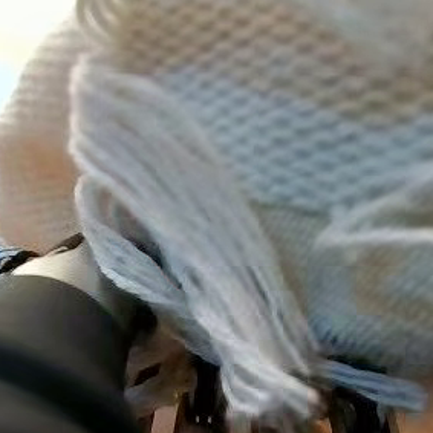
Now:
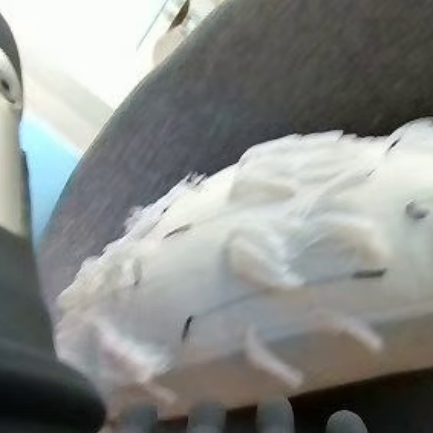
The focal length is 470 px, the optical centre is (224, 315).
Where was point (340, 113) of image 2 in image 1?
out of view
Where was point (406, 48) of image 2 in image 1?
out of view
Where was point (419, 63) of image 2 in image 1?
out of view
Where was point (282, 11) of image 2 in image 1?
out of view
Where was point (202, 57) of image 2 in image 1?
out of view
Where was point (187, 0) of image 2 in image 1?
out of view
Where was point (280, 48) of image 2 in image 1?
out of view
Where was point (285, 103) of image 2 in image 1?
out of view
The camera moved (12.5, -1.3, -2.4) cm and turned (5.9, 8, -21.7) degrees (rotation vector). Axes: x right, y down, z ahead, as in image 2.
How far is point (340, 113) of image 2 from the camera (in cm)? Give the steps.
Match in image 1: out of view, so can't triangulate
Depth ≈ 72.7 cm
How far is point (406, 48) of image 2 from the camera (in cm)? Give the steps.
Match in image 1: out of view, so can't triangulate
Depth ≈ 62.0 cm
